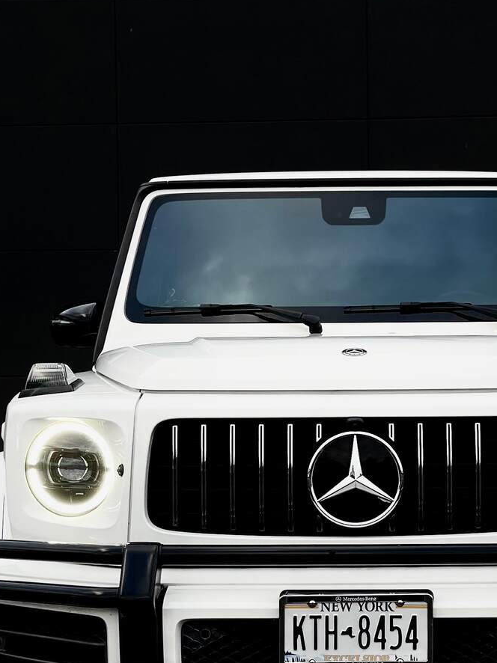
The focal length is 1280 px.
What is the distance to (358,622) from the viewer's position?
10.1 ft

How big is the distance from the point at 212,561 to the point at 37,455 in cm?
58

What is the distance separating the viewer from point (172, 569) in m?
3.18

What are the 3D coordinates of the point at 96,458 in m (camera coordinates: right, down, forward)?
(-0.39, 0.33, 3.36)

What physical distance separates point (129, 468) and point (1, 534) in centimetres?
46

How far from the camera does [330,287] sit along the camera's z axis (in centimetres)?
451

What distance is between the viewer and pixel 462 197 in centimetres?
476

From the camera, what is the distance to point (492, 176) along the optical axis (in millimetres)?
4762

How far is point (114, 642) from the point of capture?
3147 mm

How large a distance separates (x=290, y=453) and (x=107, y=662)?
69 centimetres

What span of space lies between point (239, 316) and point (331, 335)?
1.28 feet

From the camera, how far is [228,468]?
329 cm

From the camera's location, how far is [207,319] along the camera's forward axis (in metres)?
4.44

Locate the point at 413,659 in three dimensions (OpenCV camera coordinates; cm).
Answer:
(40, 79, 303)

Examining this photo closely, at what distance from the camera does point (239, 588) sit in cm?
313

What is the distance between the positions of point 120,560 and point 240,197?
1.95m

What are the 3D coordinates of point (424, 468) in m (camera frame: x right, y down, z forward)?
(0.45, 0.35, 3.24)
